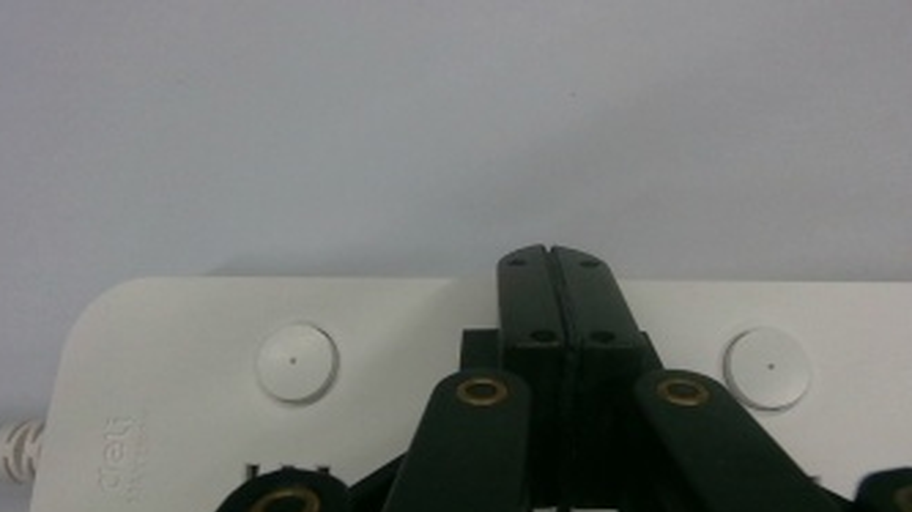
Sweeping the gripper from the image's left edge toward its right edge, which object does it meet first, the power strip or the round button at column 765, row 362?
The power strip
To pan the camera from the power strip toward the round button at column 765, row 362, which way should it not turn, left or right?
Left
